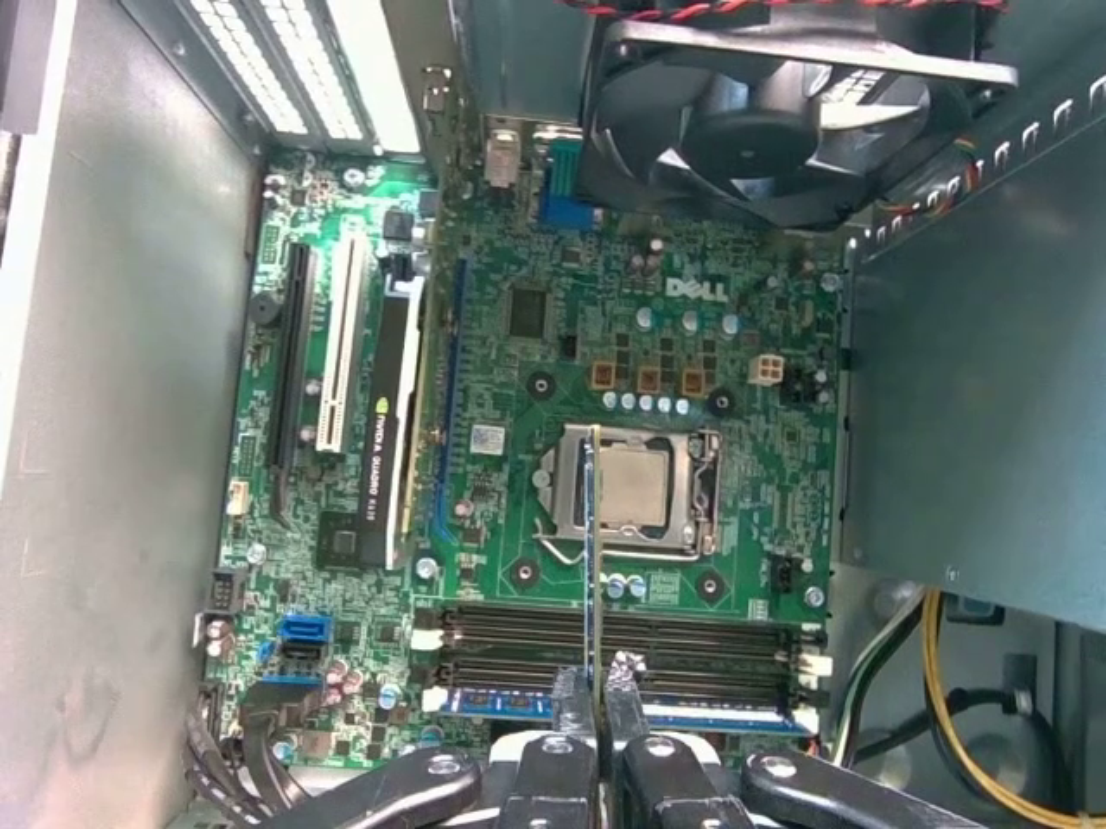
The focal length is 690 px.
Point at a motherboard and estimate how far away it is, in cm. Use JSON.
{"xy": [408, 453], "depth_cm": 20.3}
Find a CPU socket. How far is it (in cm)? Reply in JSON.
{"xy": [659, 475], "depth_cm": 27.4}
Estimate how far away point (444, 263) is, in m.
0.226
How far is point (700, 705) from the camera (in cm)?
25.9
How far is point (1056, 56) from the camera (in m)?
0.181
